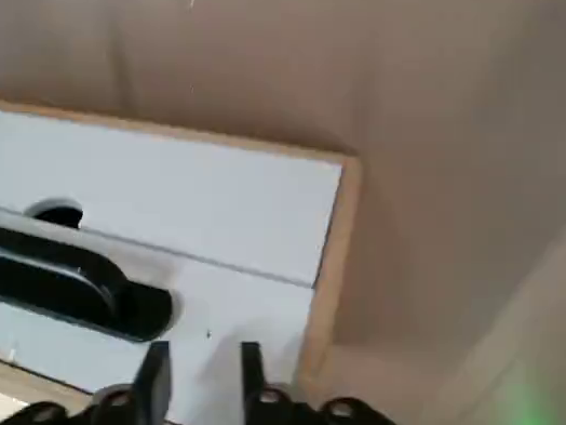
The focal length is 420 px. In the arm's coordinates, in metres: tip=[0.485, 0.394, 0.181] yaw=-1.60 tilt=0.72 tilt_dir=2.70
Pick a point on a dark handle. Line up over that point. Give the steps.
Dark handle: pixel (13, 271)
Going straight down, the gripper lands at: (307, 117)
Gap right in the image ≈ -0.115 m
Gap up in the image ≈ -0.020 m
Image right, in the arm's axes = (cos(yaw), sin(yaw)) = (cos(-1.60), sin(-1.60)) = (-0.029, -1.000)
Image up, in the arm's axes = (-sin(yaw), cos(yaw)) = (1.000, -0.029)
Move = gap right × image right + gap up × image up = -0.115 × (-0.029, -1.000) + (-0.020) × (1.000, -0.029) = (-0.017, 0.116) m
New position = tip + move = (0.485, 0.394) + (-0.017, 0.116) = (0.468, 0.510) m
Distance to move = √((-0.017)² + 0.116²) = 0.117 m
Already lined up (within 0.02 m)? 0.117 ≥ 0.02, so no
